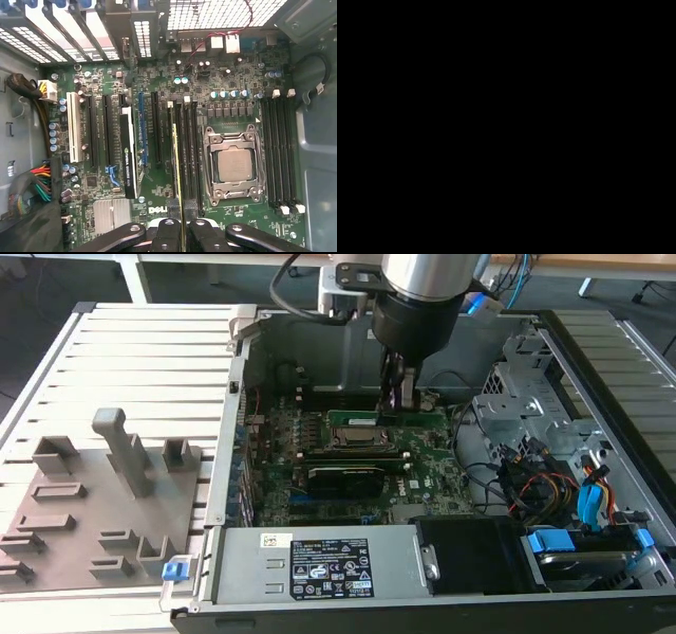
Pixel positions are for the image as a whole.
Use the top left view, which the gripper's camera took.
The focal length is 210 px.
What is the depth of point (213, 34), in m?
0.25
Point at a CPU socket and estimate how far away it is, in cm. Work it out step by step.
Position in the image: (232, 165)
Edges: (230, 133), (237, 197)
Size in the image = √((237 - 230)² + (197 - 133)²) = 64 px
Real size ≈ 8.3 cm
Depth = focal length × real size / size in the image = 210 × 8.3 / 64 = 27.2 cm
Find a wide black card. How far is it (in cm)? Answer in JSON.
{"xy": [127, 158], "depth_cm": 19.8}
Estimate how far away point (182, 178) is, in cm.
26.7
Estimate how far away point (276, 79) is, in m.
0.28
